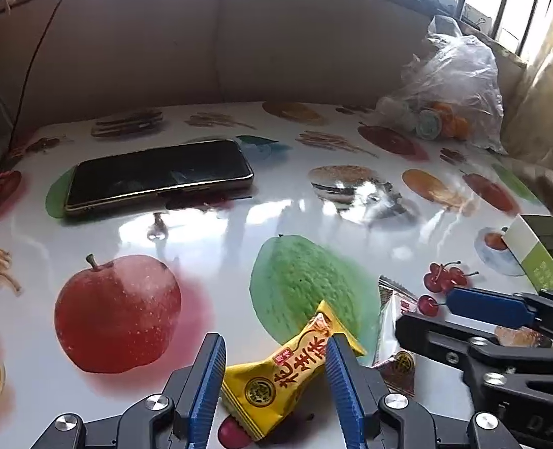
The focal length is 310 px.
Question: Depth comparison between the spot at pixel (270,364) and the spot at pixel (344,132): which is farther?
1) the spot at pixel (270,364)
2) the spot at pixel (344,132)
Answer: 2

Question: Which is at a greater distance from the camera, the spot at pixel (66,432) or the spot at pixel (447,254)?
1) the spot at pixel (66,432)
2) the spot at pixel (447,254)
Answer: 2

Question: How far away does the spot at pixel (382,443) sit from the point where this was shot?
1) 6 cm
2) 8 cm
3) 13 cm
Answer: 1

Question: Estimate the distance between the camera and the spot at pixel (325,380).
1) 15 cm
2) 113 cm
3) 57 cm
4) 29 cm
Answer: 1

Question: Where along the depth axis is the spot at pixel (91,191), counting from the camera?
1) 36 cm
2) 23 cm
Answer: 2

Question: Not the pixel distance, the real one: how far is the spot at pixel (447,254) from the spot at pixel (91,191)?
1) 49 cm
2) 31 cm
Answer: 2

